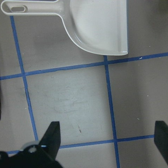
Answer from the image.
**In the wrist camera image, what side-to-side and up-down translation aligns the tool tip with the cream dustpan @ <96, 25>?**
1.7 cm left, 13.5 cm up

**distance from camera to the cream dustpan @ <96, 25>?**
44.1 cm

